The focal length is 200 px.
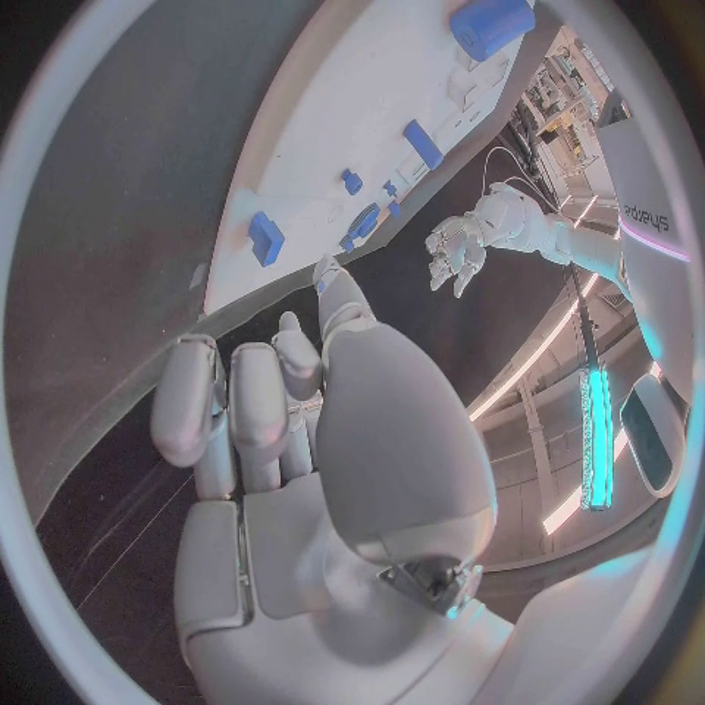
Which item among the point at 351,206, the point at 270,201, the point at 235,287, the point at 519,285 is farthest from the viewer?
the point at 519,285

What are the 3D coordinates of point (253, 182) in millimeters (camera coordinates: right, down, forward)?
(-52, -76, 89)

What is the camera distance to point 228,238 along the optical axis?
11.5 centimetres

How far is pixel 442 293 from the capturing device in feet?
3.83

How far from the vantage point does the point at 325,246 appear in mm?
283

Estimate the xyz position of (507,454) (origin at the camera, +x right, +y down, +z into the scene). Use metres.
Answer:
(2.343, 1.190, 2.156)

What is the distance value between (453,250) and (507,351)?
1.29m

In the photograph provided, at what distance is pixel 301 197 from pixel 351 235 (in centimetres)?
16.9

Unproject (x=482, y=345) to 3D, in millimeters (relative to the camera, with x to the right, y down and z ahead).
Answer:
(967, -34, 1205)

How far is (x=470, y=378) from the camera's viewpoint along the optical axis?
127.4 cm

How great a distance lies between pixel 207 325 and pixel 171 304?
79mm

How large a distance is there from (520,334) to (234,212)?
1.69 metres

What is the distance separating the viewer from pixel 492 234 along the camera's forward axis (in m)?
0.30

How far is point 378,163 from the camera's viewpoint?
0.17 metres

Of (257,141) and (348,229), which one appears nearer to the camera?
(257,141)

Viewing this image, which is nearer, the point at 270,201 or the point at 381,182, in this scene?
the point at 270,201

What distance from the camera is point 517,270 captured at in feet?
3.36

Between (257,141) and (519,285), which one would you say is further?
(519,285)

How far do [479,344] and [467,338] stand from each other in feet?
0.33

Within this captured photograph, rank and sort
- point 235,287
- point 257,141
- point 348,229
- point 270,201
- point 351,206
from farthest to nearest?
point 348,229 > point 351,206 > point 235,287 > point 270,201 > point 257,141

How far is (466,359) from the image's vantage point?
1.25 meters

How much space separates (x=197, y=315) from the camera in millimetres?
158

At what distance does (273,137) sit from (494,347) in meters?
1.56
